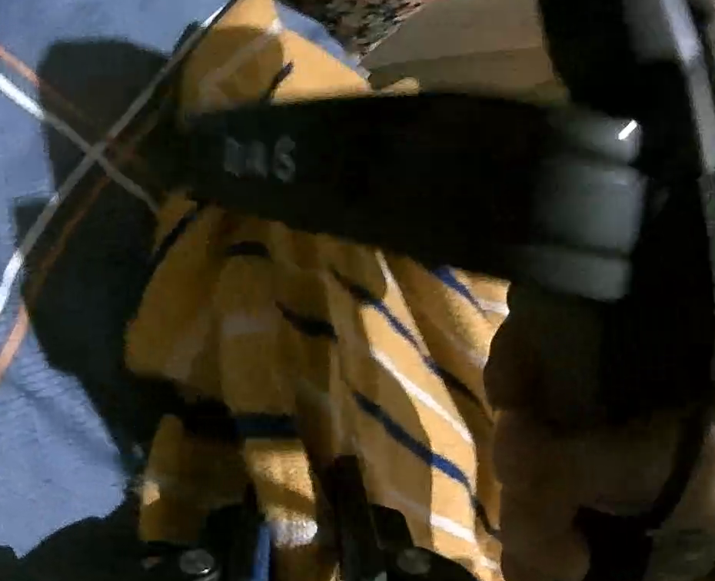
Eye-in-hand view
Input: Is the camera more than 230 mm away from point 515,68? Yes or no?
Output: yes
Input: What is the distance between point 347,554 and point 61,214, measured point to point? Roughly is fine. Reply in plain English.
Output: I get 111 mm.
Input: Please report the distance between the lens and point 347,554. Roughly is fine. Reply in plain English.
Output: 79 mm from the camera.
